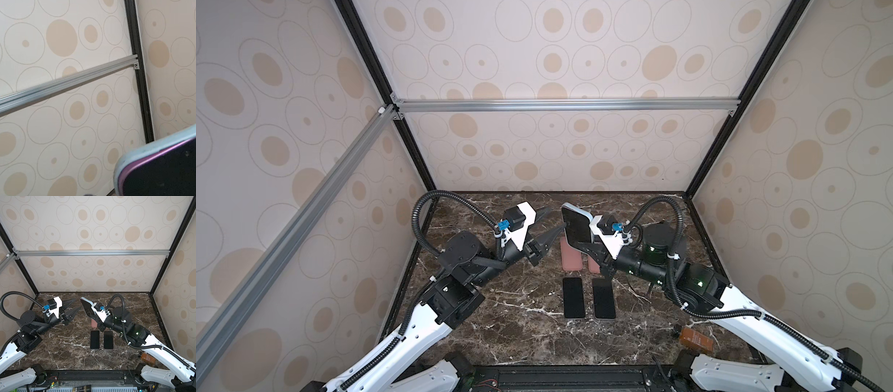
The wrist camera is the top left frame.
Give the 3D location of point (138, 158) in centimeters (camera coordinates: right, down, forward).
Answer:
(2.3, 3.1, 12.1)

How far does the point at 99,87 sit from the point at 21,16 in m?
0.324

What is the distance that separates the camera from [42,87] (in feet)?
2.103

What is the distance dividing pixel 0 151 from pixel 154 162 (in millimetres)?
581

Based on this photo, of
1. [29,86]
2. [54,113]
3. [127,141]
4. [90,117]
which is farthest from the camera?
[127,141]

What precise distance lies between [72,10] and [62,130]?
0.361 m

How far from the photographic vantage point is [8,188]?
65.0cm

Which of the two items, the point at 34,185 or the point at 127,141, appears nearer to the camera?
the point at 34,185

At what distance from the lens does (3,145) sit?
63.2 centimetres

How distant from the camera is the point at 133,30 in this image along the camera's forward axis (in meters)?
0.872

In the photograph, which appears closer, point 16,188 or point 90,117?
point 16,188

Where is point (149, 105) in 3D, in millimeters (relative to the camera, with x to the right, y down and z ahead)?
(235, 33, 950)

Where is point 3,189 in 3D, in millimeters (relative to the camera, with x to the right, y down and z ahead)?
(-231, 217, 642)

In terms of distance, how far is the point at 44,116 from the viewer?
69.4 centimetres

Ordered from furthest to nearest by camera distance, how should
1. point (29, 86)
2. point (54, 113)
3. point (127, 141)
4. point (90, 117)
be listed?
point (127, 141)
point (90, 117)
point (54, 113)
point (29, 86)

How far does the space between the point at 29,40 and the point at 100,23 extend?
265 millimetres

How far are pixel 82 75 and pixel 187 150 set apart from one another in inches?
24.22

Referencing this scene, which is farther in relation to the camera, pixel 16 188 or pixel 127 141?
pixel 127 141

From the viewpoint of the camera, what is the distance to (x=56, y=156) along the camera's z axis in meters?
0.729

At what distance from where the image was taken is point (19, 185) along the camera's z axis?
668 millimetres

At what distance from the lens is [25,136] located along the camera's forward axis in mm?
665

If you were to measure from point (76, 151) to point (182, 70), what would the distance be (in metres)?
0.466

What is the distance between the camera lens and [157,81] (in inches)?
34.81
